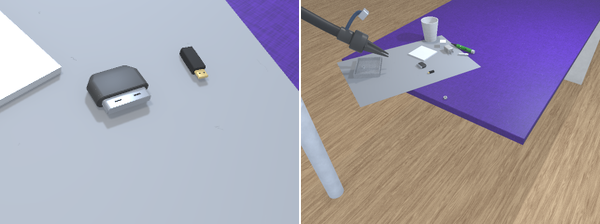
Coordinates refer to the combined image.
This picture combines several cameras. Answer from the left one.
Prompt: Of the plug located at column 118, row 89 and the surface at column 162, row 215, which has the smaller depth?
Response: The closer one is the surface at column 162, row 215.

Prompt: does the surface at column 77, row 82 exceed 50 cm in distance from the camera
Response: Nope.

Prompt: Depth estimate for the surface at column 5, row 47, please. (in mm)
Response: About 292 mm from the camera.

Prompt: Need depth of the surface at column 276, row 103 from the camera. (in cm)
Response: Roughly 32.0 cm from the viewpoint.

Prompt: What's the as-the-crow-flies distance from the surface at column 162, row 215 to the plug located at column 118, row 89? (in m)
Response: ~0.086 m

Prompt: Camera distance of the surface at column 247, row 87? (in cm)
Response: Roughly 32.5 cm.

